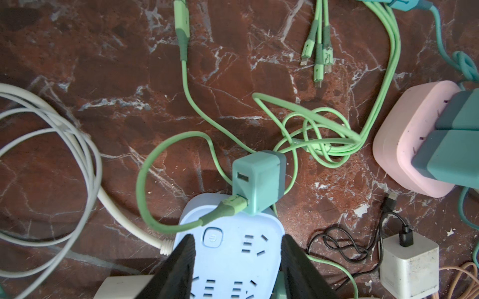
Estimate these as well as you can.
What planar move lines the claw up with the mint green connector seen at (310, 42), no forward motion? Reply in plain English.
The horizontal and vertical correction to target the mint green connector seen at (310, 42) is 7.1 cm right and 10.0 cm up.
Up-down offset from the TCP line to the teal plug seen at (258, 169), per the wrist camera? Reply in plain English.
The TCP, moving up or down in the tool frame to center on the teal plug seen at (258, 169), needs to go 1.9 cm up.
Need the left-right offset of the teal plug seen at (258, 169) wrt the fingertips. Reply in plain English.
The side-to-side move that centers the gripper on the teal plug seen at (258, 169) is 1.6 cm right.
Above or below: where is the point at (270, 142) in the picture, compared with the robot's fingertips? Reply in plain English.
In the picture, the point at (270, 142) is above the robot's fingertips.
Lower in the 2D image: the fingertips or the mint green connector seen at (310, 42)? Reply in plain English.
The fingertips are lower in the 2D image.
